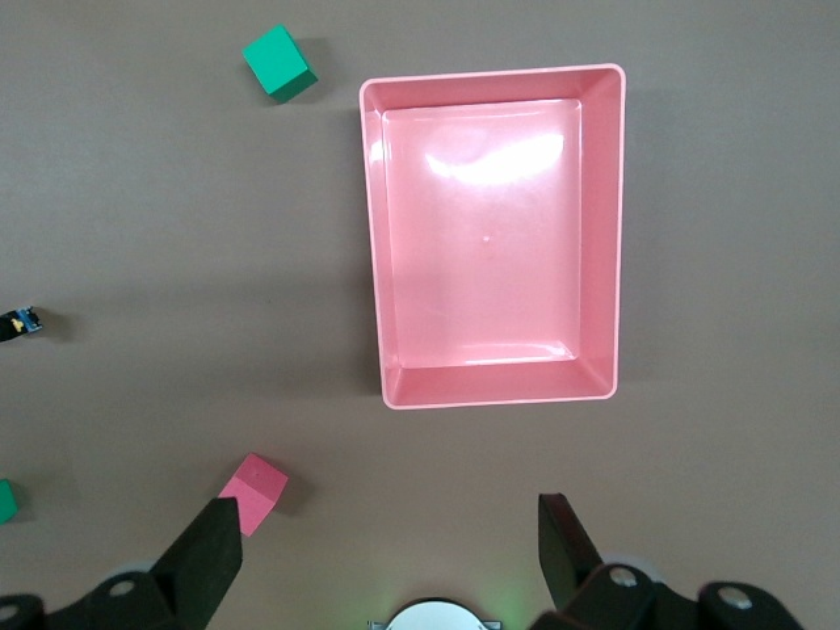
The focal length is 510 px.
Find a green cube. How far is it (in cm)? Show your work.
Position in the image: (278, 64)
Endpoints: (257, 79), (299, 52)
Size in pixels = √((299 - 257)² + (79 - 52)²) = 50 px
Real size ≈ 5.0 cm
Distance from the camera = focal length × real size / size in pixels = 510 × 5.0 / 50 = 51.0 cm
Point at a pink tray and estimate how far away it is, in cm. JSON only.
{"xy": [494, 167], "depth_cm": 56.4}
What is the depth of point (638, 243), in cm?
58.2
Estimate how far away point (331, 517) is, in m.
0.68
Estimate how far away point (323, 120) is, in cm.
55.6
